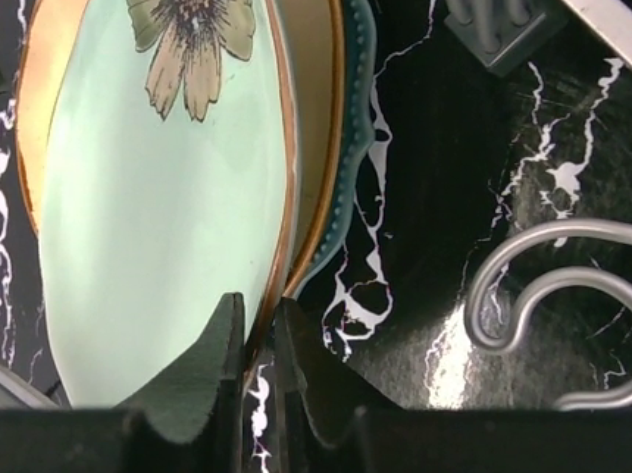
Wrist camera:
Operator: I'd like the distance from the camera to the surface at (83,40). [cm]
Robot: It's 25.5 centimeters away.
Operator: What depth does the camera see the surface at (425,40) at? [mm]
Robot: It's about 207 millimeters away.
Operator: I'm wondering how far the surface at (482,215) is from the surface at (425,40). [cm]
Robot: Looks like 6.5 centimeters.
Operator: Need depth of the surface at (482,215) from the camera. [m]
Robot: Its depth is about 0.201 meters.
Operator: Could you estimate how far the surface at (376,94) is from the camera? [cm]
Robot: It's about 21.9 centimeters away.
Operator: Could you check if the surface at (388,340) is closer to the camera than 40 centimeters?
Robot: yes
